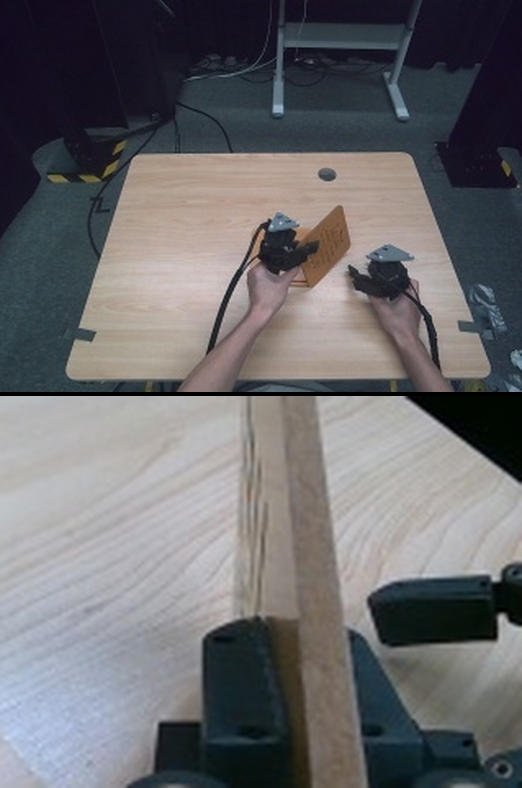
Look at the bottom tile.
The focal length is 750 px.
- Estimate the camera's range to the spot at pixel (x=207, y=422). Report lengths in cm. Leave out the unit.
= 33.3
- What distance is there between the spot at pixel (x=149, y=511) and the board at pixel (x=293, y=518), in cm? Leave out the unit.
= 19.4
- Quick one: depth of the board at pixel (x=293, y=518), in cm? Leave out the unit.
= 9.0
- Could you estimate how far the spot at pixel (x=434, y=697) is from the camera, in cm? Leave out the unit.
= 26.7
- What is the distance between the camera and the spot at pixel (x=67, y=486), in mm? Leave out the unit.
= 268
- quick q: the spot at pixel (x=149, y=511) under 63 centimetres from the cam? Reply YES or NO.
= YES
